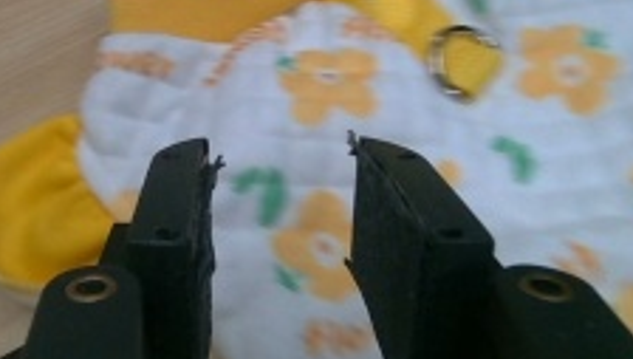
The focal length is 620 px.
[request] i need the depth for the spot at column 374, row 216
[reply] 0.10 m.
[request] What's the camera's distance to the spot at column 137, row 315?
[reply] 0.06 m.
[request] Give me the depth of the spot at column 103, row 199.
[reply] 0.15 m.
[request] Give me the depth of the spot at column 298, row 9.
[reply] 0.17 m.
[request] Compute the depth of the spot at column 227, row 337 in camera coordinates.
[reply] 0.13 m.
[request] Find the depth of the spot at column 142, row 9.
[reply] 0.17 m.
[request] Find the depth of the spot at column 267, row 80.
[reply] 0.16 m.
